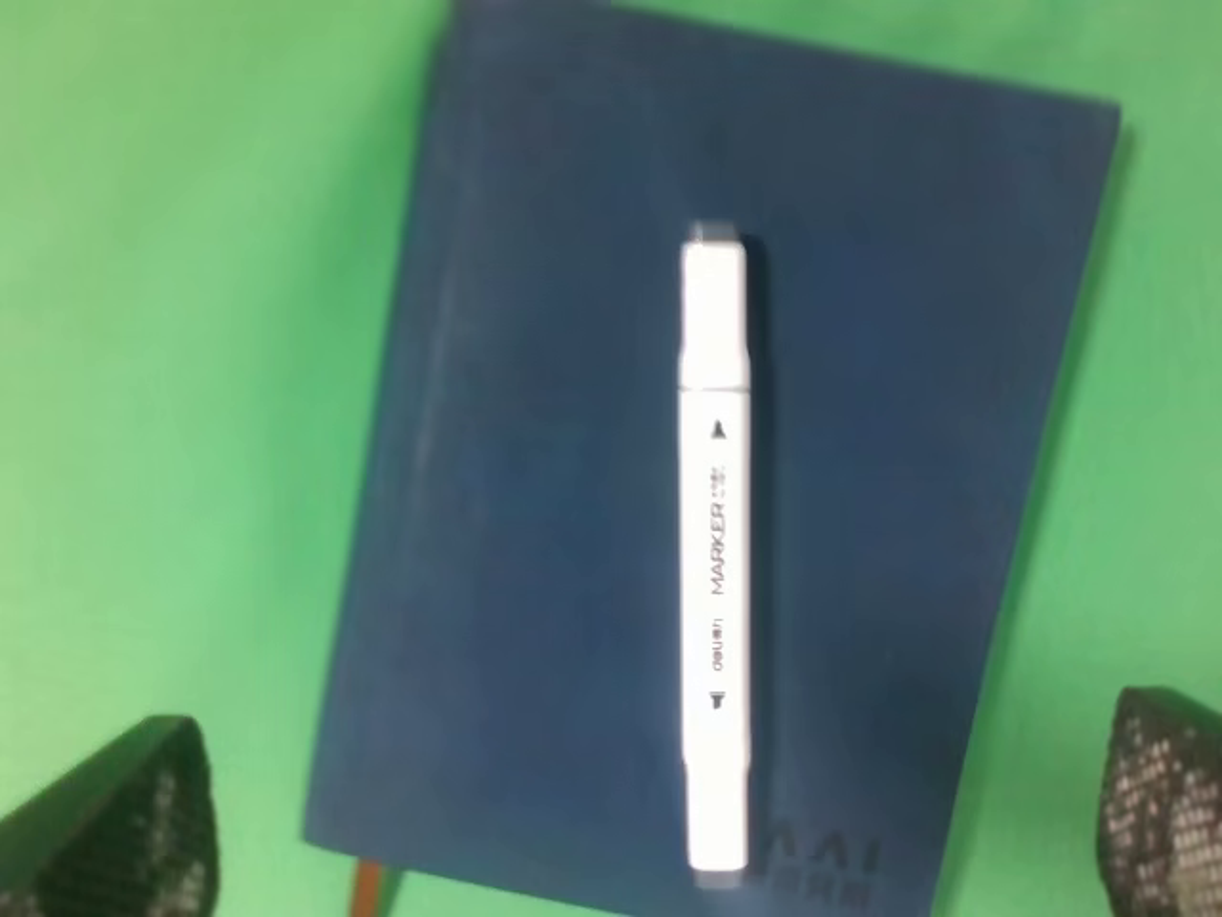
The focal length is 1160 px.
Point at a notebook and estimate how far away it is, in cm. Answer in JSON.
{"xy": [518, 518], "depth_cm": 29.1}
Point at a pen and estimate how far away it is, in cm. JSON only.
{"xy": [716, 575], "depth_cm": 27.3}
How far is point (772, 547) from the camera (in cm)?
28.8
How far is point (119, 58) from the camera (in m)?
0.299
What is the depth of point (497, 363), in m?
0.288
